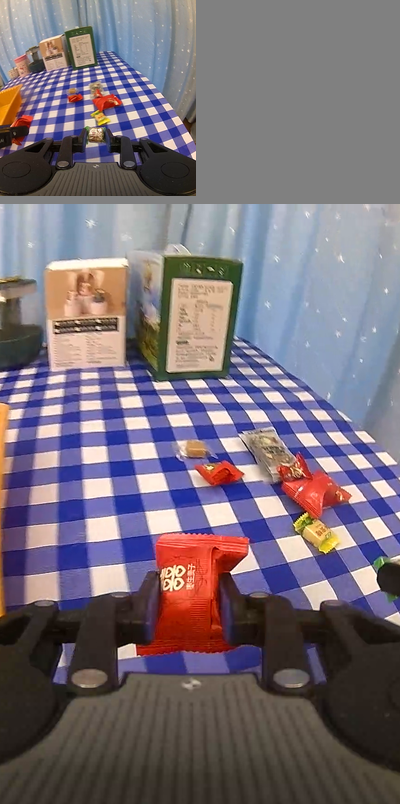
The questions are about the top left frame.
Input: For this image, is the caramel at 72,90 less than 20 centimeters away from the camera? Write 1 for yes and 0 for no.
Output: 0
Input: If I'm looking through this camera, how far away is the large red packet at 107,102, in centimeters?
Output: 29.6 centimeters.
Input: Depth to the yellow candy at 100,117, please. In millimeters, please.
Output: 276 millimeters.
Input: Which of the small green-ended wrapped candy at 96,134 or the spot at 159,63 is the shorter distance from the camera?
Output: The small green-ended wrapped candy at 96,134.
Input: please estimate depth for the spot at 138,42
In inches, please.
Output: 28.4 inches.
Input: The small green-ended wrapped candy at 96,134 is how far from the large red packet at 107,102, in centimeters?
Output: 17.6 centimeters.
